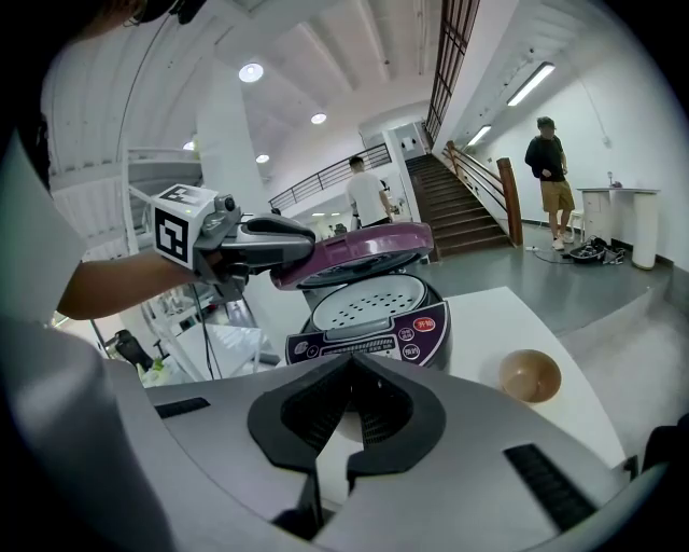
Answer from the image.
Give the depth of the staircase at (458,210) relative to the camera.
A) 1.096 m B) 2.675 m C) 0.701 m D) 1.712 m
B)
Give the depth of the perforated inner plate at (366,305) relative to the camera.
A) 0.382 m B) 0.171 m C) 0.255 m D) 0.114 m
A)
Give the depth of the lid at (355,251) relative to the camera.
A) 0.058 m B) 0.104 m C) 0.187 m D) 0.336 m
C)
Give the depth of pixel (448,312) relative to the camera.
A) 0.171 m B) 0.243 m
A)
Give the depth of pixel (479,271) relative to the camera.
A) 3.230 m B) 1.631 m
B)
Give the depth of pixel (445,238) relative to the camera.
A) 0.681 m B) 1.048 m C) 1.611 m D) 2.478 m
D)
